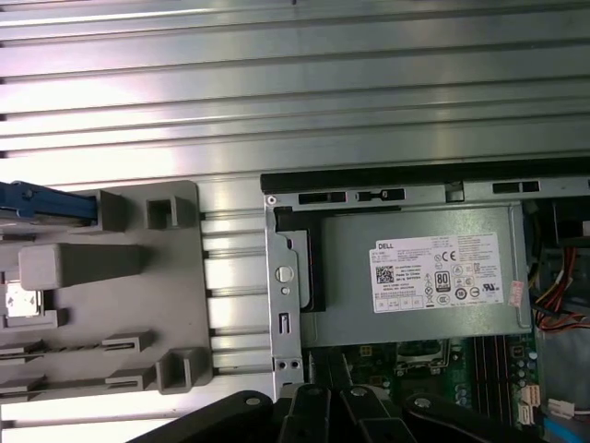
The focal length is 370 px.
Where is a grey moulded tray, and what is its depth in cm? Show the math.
Pixel: (117, 323)
Edges: (92, 191), (106, 392)
Size in the image = √((106 − 92)² + (392 − 191)²) = 201 px
Actual size ≈ 19.8 cm
Depth = focal length × actual size ÷ size in the image = 370 × 19.8 ÷ 201 = 36.4 cm
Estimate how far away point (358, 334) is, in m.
0.214
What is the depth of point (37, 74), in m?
0.383
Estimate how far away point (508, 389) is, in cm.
34.6
